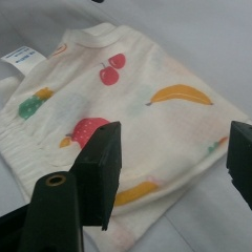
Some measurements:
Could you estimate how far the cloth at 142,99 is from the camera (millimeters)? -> ~178mm.
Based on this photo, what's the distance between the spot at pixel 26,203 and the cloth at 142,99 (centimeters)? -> ~10.6cm.
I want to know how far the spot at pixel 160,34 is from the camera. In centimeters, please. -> ~23.1cm.
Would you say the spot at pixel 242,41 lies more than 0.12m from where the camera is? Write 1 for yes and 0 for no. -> 1
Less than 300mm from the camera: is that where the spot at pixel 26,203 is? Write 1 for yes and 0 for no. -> 1
